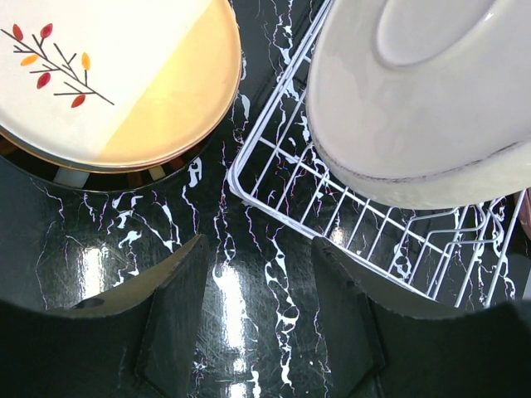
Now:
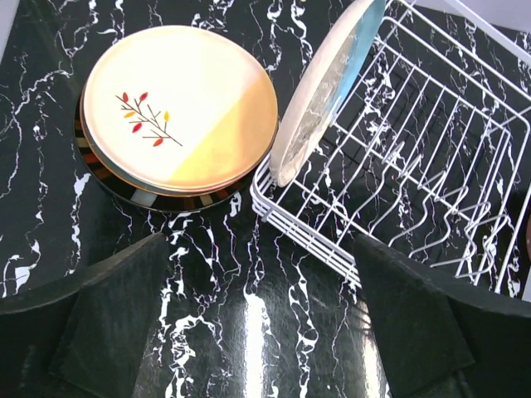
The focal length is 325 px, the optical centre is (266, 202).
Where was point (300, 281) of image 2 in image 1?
[277, 256]
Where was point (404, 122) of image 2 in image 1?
hidden
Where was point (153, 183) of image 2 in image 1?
[79, 161]
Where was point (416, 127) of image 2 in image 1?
hidden
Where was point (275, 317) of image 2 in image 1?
[251, 298]
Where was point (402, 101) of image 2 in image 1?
hidden
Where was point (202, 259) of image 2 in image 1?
[159, 242]
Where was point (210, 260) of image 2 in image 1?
[169, 243]
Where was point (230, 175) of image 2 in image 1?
[183, 141]
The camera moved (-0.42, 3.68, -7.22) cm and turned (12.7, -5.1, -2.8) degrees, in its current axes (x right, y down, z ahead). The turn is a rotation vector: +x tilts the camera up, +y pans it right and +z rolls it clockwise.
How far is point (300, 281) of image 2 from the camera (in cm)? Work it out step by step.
Match in image 1: (277, 256)
Lens distortion: small
Without the rotation = (277, 256) rotated by (-12.7, 5.1, 2.8) degrees = (303, 336)
Disparity in y = 336 - 281 = 55 px
Pixels from centre = 336 - 202 = 134 px
Depth = (focal length × move down - pixels from centre × move ahead) / disparity = (325 × 3.68 - 134 × (-7.22)) / 55 = (1196 - (-967.48)) / 55 = 2163.48 / 55 = 39.3 cm
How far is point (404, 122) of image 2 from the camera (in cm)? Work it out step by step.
Match in image 1: hidden, so can't triangulate
Depth ≈ 50.4 cm
